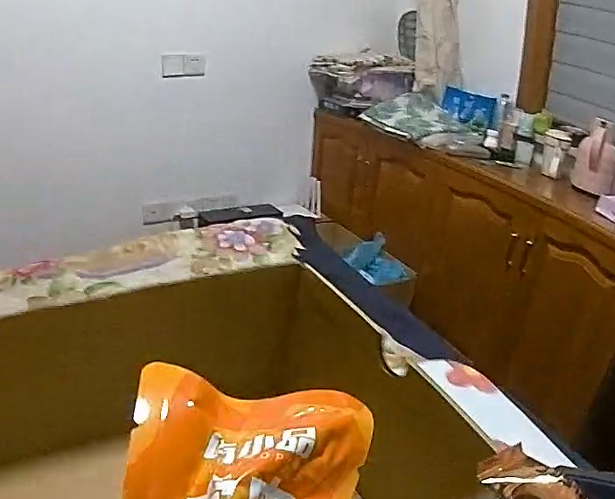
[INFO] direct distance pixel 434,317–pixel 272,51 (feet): 4.1
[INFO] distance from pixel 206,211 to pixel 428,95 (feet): 3.4
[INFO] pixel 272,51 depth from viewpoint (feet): 7.0
